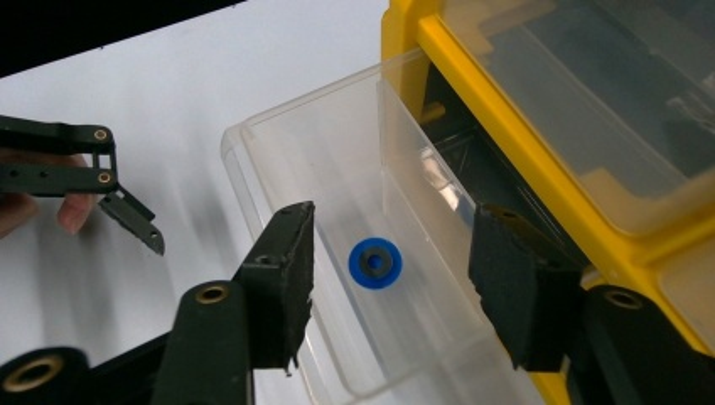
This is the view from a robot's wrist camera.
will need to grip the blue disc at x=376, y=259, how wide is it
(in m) 0.027 m.
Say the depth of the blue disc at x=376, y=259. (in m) 0.201 m.
